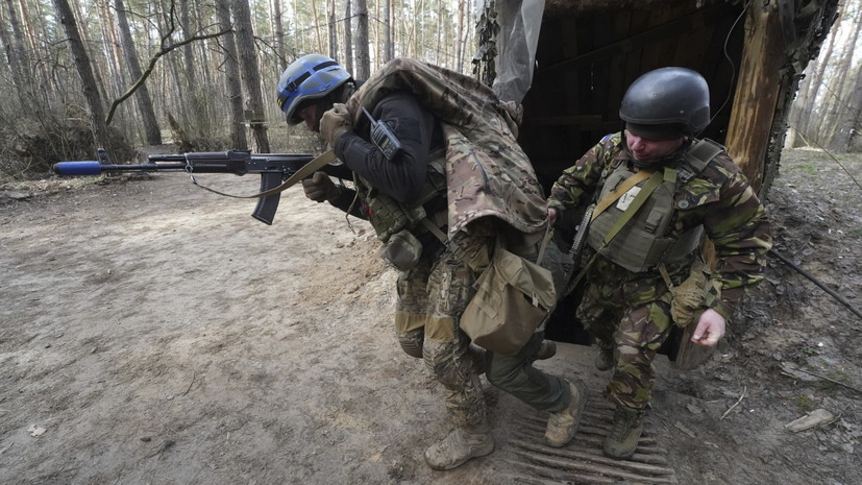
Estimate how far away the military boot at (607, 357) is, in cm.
313.9
